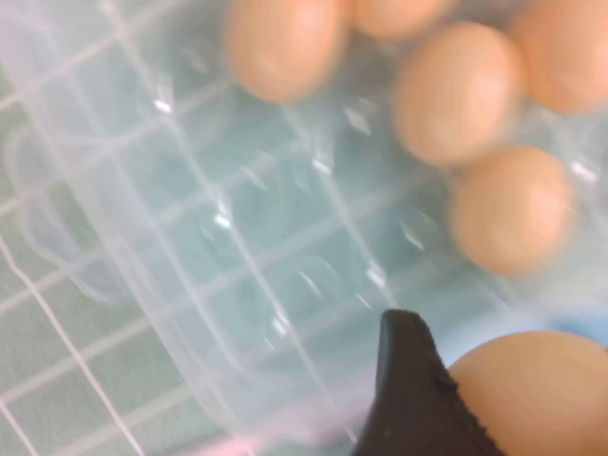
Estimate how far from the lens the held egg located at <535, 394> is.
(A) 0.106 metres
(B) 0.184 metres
A

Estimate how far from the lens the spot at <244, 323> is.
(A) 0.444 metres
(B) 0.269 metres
B

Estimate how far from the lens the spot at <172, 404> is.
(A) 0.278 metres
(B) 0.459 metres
A

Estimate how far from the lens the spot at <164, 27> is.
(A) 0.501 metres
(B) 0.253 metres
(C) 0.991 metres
B

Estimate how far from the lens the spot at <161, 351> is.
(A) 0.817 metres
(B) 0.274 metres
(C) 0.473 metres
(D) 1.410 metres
B

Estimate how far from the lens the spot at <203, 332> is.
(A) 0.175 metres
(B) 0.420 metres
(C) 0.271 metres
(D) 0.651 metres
C

